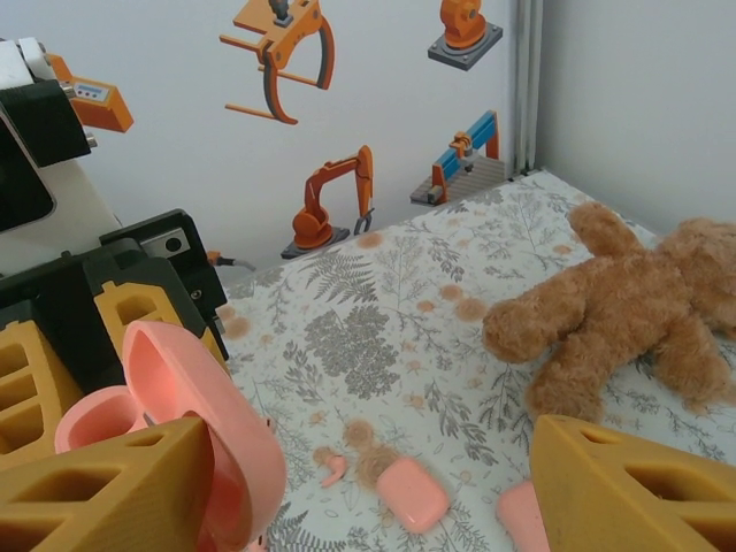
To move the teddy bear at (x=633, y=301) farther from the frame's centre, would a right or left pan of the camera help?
left

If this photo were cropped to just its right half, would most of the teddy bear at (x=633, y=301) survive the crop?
yes

